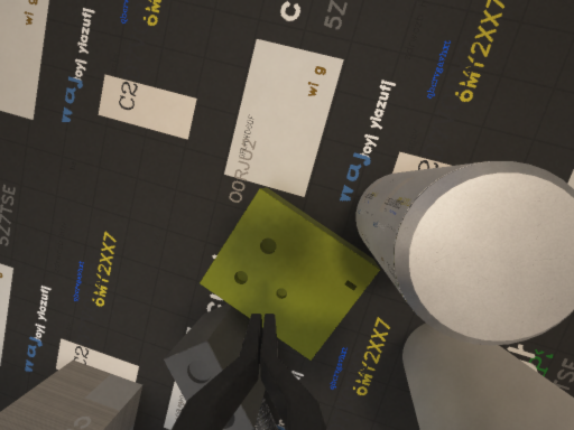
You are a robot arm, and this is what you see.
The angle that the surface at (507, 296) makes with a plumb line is 90°.
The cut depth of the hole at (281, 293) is 0.5 centimetres.
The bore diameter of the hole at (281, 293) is 0.8 centimetres.
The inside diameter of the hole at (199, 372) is 1.6 centimetres.
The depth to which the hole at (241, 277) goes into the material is 0.7 centimetres.
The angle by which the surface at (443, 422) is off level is 84°.
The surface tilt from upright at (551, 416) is 5°.
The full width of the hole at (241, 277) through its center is 1.0 centimetres.
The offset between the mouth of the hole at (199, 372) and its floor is 0.3 centimetres.
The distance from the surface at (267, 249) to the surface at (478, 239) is 14.0 centimetres.
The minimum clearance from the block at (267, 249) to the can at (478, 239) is 0.6 centimetres.
